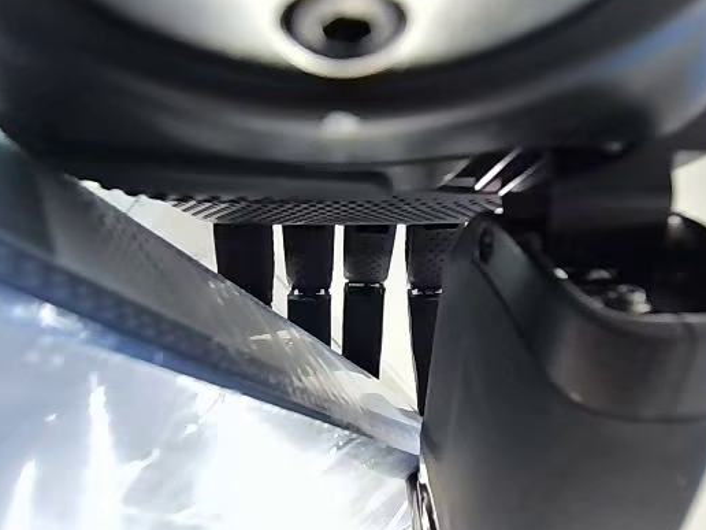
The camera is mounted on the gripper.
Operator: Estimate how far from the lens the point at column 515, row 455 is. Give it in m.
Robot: Close to 0.052 meters.
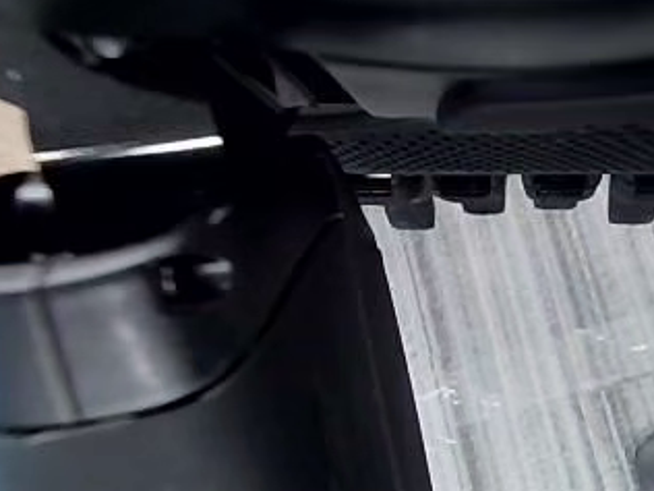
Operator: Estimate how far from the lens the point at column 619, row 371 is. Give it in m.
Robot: Close to 0.539 meters.
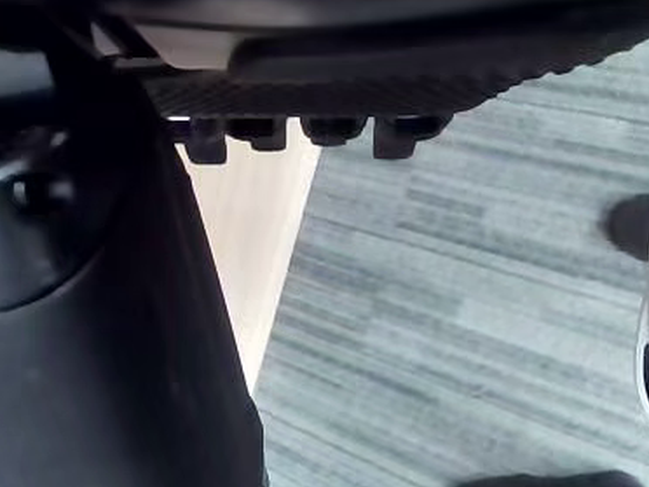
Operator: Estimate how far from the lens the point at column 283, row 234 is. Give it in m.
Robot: Close to 0.648 meters.
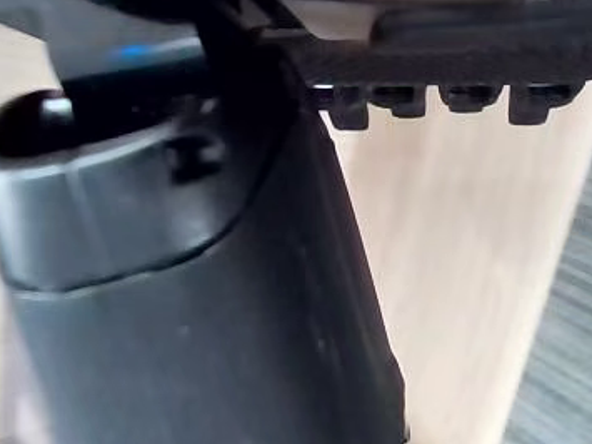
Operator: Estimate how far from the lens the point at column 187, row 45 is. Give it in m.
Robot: Close to 0.052 meters.
